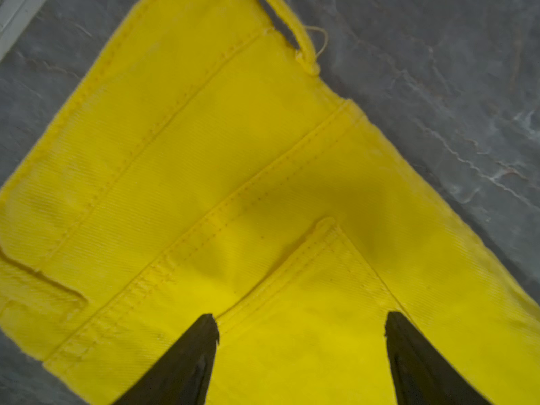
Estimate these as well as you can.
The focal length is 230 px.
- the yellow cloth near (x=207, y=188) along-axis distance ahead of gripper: 0.034 m.
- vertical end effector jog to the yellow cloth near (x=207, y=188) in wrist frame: Up: 0.044 m.
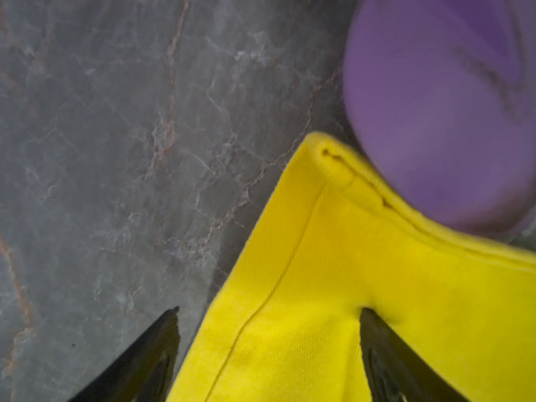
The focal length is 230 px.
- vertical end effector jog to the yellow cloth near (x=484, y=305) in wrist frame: Up: 0.009 m.
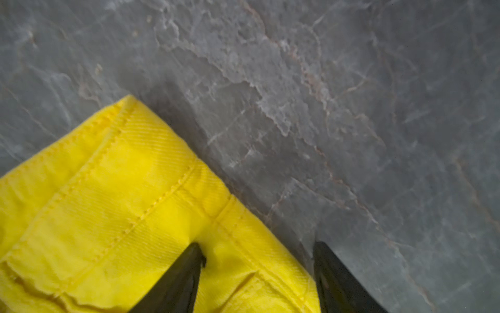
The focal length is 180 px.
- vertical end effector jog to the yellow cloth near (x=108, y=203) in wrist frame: Up: 0.032 m.
